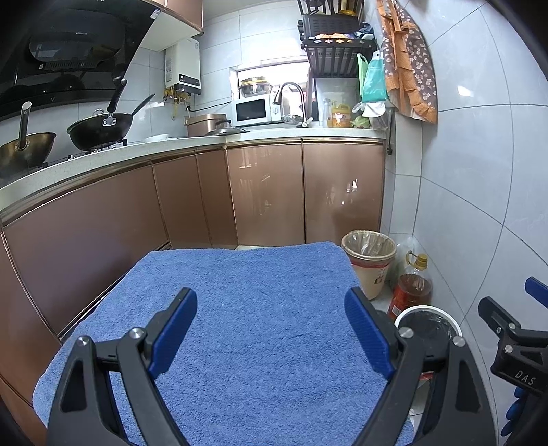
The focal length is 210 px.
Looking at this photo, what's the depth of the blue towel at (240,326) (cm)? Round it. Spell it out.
thirty-three centimetres
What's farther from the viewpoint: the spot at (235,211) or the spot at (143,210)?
the spot at (235,211)
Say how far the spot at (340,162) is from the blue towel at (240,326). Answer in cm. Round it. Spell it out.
ninety-nine centimetres
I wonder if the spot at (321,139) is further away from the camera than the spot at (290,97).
no
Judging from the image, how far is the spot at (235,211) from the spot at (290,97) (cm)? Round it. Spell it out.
one hundred one centimetres
